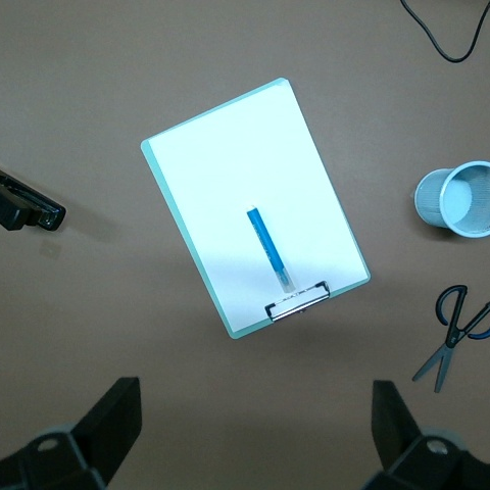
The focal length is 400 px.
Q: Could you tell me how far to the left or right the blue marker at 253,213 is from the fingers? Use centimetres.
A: Left by 3.1 cm
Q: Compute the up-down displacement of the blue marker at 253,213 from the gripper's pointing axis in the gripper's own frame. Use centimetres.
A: Up by 6.0 cm
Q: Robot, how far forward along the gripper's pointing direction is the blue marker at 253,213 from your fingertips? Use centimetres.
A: Approx. 39.4 cm
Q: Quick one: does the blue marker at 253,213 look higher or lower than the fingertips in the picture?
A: Higher
